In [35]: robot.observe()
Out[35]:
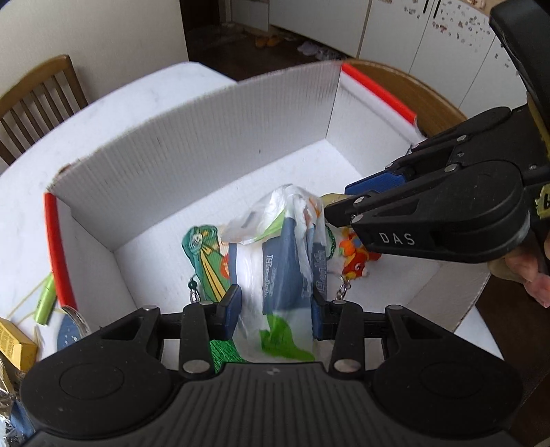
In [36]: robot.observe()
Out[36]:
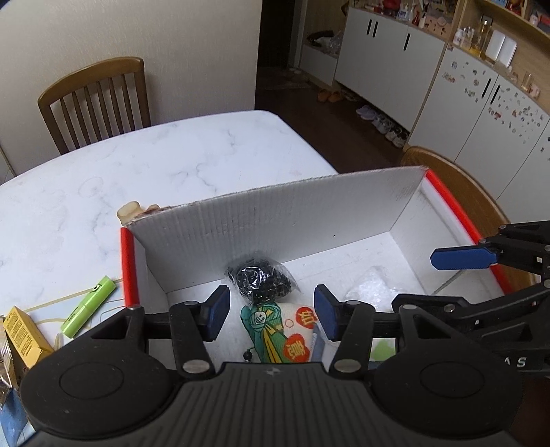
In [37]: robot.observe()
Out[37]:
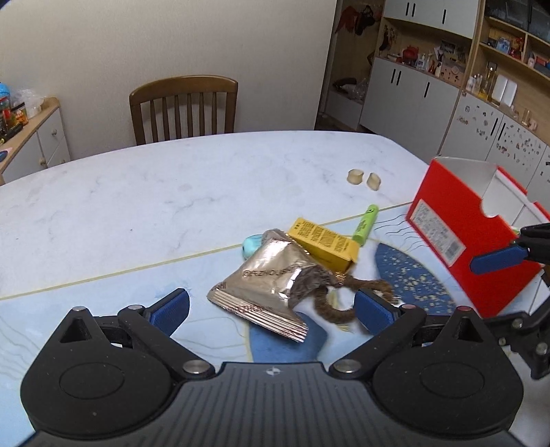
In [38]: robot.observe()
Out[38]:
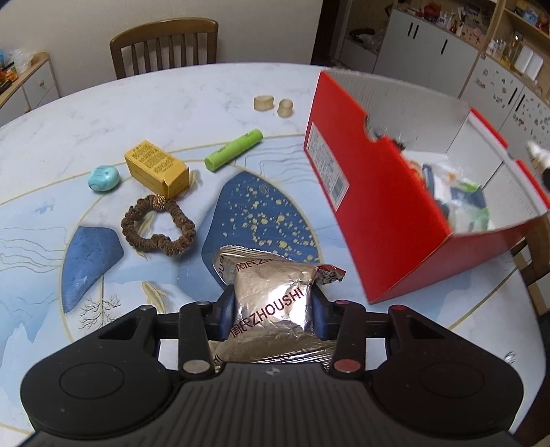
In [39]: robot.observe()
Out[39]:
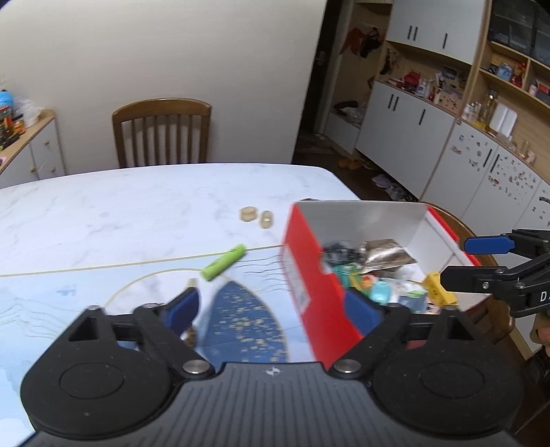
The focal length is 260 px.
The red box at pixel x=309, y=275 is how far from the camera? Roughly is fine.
30 centimetres
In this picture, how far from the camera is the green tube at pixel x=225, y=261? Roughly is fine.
37 centimetres
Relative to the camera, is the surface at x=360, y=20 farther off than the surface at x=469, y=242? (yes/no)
yes
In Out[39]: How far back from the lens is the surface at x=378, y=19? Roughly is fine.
209 centimetres
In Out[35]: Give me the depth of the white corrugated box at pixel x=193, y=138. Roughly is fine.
19 centimetres
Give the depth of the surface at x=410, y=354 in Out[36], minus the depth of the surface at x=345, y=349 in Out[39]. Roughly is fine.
-16 centimetres
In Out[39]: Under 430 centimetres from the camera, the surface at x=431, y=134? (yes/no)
yes
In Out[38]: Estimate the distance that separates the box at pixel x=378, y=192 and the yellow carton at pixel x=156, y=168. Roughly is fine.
20 centimetres
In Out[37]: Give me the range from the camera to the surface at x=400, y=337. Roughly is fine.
7 centimetres
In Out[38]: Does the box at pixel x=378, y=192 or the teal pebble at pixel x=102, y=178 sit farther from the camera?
the teal pebble
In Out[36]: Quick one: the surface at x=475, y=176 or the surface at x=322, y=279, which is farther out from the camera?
the surface at x=475, y=176
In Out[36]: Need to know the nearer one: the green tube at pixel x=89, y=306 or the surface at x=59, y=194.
the green tube at pixel x=89, y=306
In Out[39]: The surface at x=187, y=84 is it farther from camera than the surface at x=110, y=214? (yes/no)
yes
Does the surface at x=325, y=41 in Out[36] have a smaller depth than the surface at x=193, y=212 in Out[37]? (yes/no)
no
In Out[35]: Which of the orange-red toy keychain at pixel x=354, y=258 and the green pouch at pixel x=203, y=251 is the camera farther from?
the orange-red toy keychain
